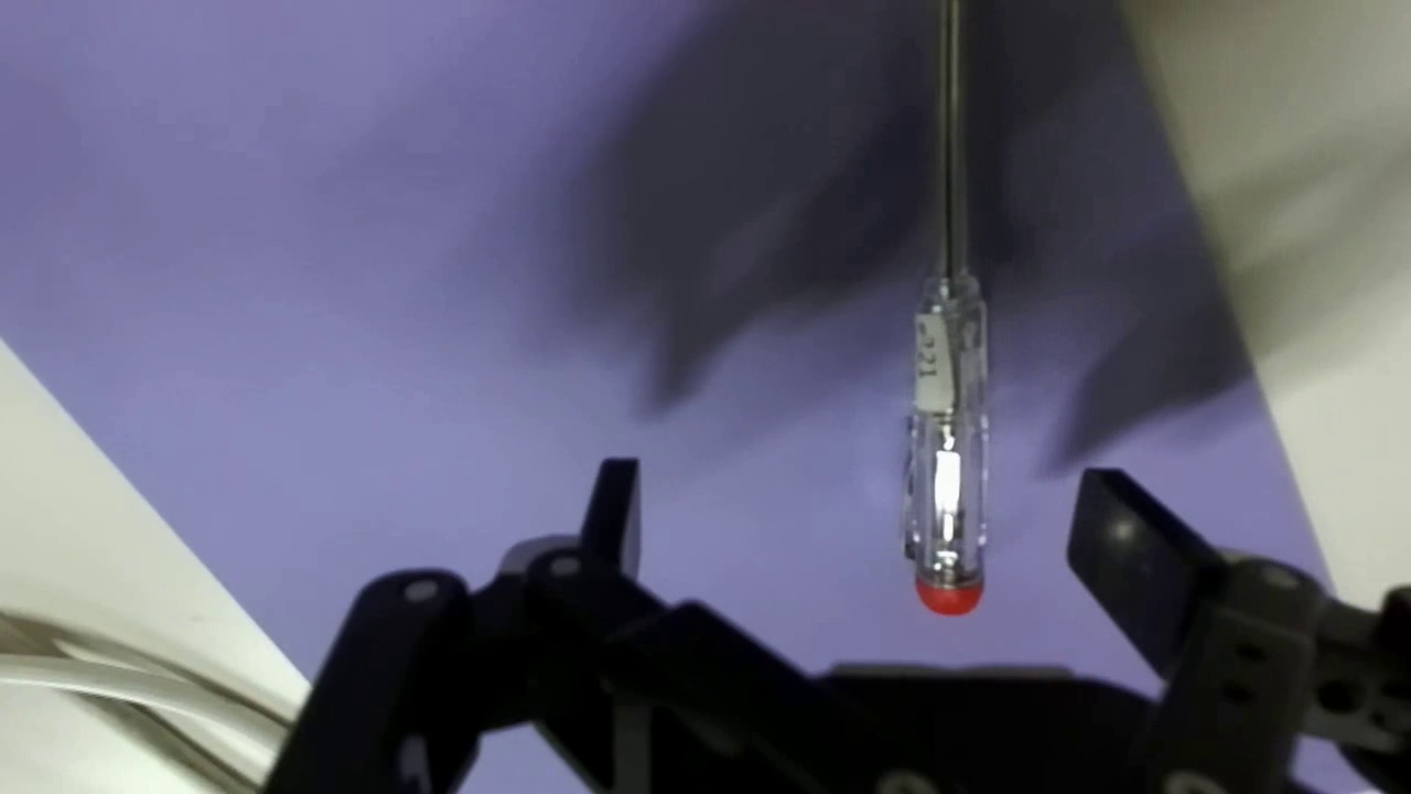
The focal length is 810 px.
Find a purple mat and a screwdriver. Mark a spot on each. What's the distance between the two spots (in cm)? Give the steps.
Purple mat: pixel (332, 276), depth ≈ 18.7 cm
Screwdriver: pixel (948, 441), depth ≈ 17.3 cm
Offset across the image ≈ 14.3 cm
Depth offset = 18.7 − 17.3 = 1.4 cm
Total distance = √(offset across the image² + depth offset²) = √(14.3² + 1.4²) = 14.4 cm
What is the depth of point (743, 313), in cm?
17.7
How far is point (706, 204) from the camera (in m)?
0.169
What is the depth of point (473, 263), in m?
0.181
